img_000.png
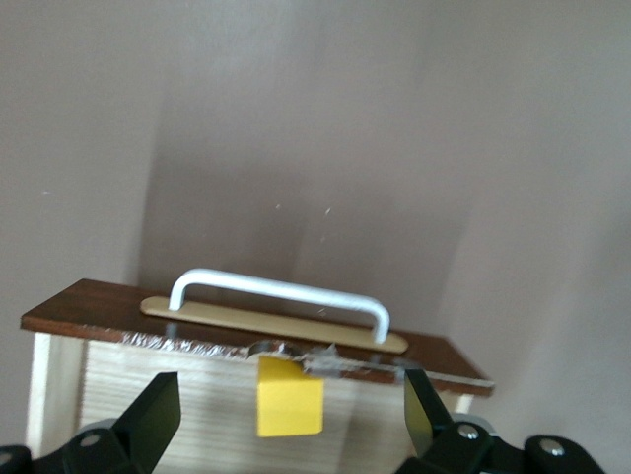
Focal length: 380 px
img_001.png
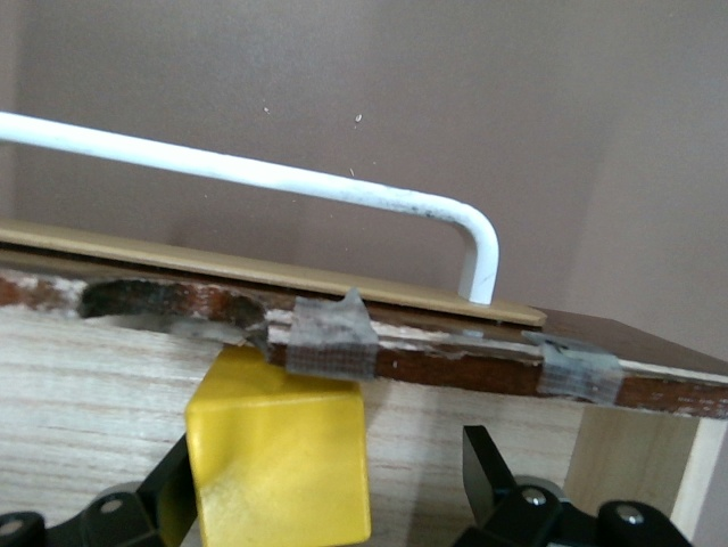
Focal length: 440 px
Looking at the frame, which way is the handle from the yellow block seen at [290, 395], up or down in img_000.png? up
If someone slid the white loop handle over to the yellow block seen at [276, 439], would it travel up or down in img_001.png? down
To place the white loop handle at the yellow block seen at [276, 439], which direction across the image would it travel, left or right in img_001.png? right
